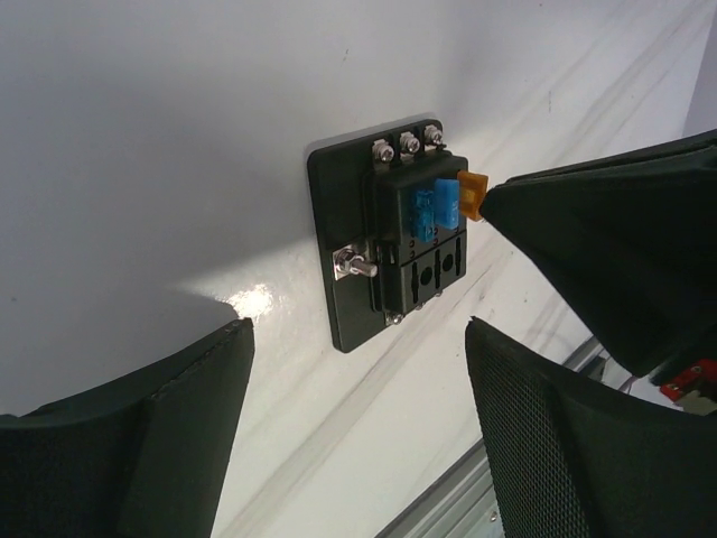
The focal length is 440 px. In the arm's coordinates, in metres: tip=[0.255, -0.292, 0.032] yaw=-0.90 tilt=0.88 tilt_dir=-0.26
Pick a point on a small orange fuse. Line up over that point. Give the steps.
Small orange fuse: at (474, 184)
Going straight down, the gripper lands at: (298, 301)
Error right in the image ≈ 0.066 m
Error up in the image ≈ 0.040 m
Image right, in the arm's axes = (cos(yaw), sin(yaw)) = (cos(-0.90), sin(-0.90)) = (0.622, -0.783)
Image up, in the arm's axes = (-sin(yaw), cos(yaw)) = (0.783, 0.622)
Move = error right · image right + error up · image up = 0.066 · (0.622, -0.783) + 0.040 · (0.783, 0.622) = (0.072, -0.027) m
New position = tip + move = (0.255, -0.292) + (0.072, -0.027) = (0.327, -0.319) m
Distance to move = √(0.072² + (-0.027)²) = 0.077 m
Lined up before the move (within 0.02 m)? 0.077 ≥ 0.02, so no
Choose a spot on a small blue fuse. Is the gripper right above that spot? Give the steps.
Small blue fuse: at (446, 195)
Going straight down, the gripper lands at: (298, 301)
Error right in the image ≈ 0.051 m
Error up in the image ≈ 0.036 m
Image right, in the arm's axes = (cos(yaw), sin(yaw)) = (cos(-0.90), sin(-0.90)) = (0.622, -0.783)
Image up, in the arm's axes = (-sin(yaw), cos(yaw)) = (0.783, 0.622)
Move = error right · image right + error up · image up = 0.051 · (0.622, -0.783) + 0.036 · (0.783, 0.622) = (0.060, -0.018) m
New position = tip + move = (0.255, -0.292) + (0.060, -0.018) = (0.315, -0.310) m
Distance to move = √(0.060² + (-0.018)²) = 0.063 m
Lined up (within 0.02 m)? 0.063 ≥ 0.02, so no
